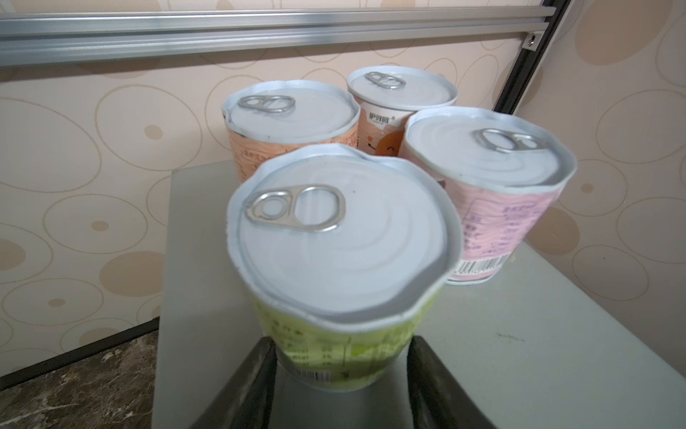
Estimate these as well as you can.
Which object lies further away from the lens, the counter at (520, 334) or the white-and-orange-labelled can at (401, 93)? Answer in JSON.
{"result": "white-and-orange-labelled can"}
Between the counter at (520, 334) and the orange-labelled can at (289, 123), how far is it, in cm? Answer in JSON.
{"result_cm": 14.8}
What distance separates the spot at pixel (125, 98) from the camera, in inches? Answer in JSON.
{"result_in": 10.5}
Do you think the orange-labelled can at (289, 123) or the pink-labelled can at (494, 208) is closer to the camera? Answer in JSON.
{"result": "pink-labelled can"}
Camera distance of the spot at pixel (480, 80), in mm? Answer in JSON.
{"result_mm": 478}
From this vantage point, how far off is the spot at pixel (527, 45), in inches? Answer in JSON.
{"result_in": 17.7}
